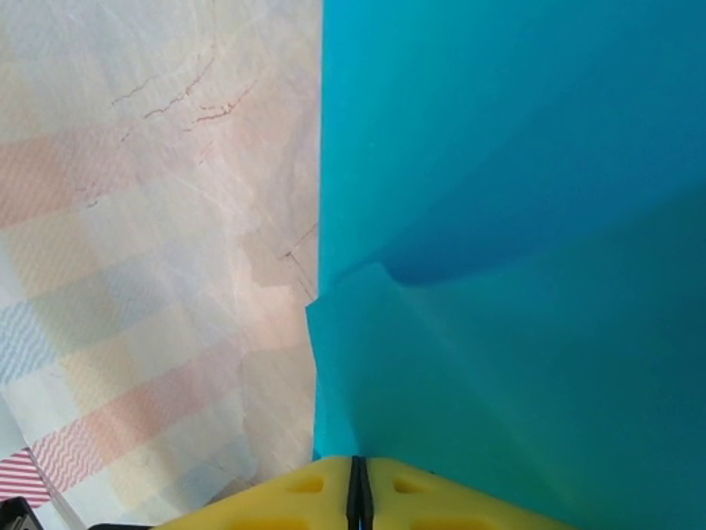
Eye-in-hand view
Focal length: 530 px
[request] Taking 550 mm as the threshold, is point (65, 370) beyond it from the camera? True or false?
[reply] false
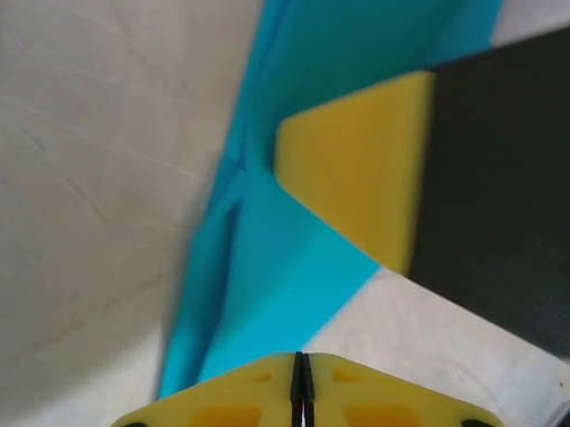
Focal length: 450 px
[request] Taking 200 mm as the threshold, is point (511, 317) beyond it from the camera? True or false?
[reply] false
